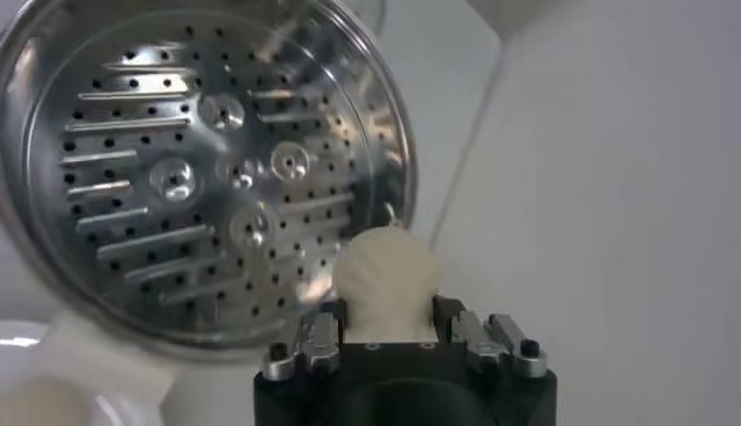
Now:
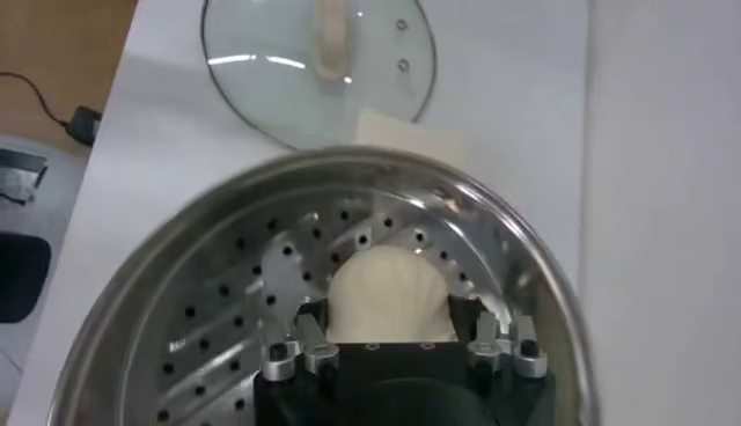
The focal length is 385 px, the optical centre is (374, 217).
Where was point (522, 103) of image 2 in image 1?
[434, 86]
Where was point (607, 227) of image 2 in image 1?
[463, 195]
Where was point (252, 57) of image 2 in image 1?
out of view
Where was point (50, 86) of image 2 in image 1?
out of view
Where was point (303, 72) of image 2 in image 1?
out of view
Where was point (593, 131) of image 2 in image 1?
[476, 130]
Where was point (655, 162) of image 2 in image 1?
[507, 154]
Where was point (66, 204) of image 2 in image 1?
out of view
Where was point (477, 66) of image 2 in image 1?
[411, 45]
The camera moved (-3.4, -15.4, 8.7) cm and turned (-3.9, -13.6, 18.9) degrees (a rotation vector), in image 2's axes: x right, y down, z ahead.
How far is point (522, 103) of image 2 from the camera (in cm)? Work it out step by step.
In image 1: (434, 86)
Lens distortion: small
Corrected for the turn = (434, 86) rotated by (3.9, 13.6, -18.9) degrees = (479, 19)
Disparity in y = 19 − 103 = -84 px
Pixels from centre = 19 − 217 = -198 px
Depth = (focal length × move down − pixels from centre × move ahead) / disparity = (385 × (-15.4) − (-198) × 8.7) / (-84) = (-5929 − (-1722.6)) / (-84) = -4206.4 / (-84) = 50.1 cm
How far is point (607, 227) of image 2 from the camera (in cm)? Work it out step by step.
In image 1: (463, 195)
Lens distortion: small
Corrected for the turn = (463, 195) rotated by (3.9, 13.6, -18.9) degrees = (548, 120)
Disparity in y = 120 − 227 = -107 px
Pixels from centre = 120 − 217 = -97 px
Depth = (focal length × move down − pixels from centre × move ahead) / disparity = (385 × (-15.4) − (-97) × 8.7) / (-107) = (-5929 − (-843.9)) / (-107) = -5085.1 / (-107) = 47.5 cm
